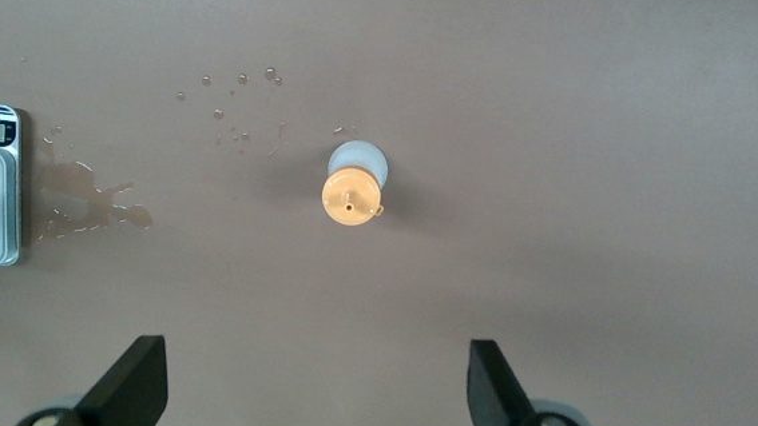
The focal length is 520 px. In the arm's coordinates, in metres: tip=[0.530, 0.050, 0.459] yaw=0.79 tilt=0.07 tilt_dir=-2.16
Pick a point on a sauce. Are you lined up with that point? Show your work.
Sauce: pixel (354, 187)
Going straight down, the gripper lands at: (363, 188)
Gap right in the picture ≈ -0.008 m
Gap up in the picture ≈ 0.001 m
Picture right, in the arm's axes = (cos(yaw), sin(yaw)) = (cos(0.79), sin(0.79)) = (0.704, 0.710)
Picture up, in the arm's axes = (-sin(yaw), cos(yaw)) = (-0.710, 0.704)
Move = gap right × picture right + gap up × picture up = -0.008 × (0.704, 0.710) + 0.001 × (-0.710, 0.704) = (-0.006, -0.005) m
Target = tip + move = (0.530, 0.050) + (-0.006, -0.005) = (0.524, 0.045) m
Distance to move = √((-0.006)² + (-0.005)²) = 0.008 m
Lined up (within 0.02 m)? 0.008 < 0.02, so yes
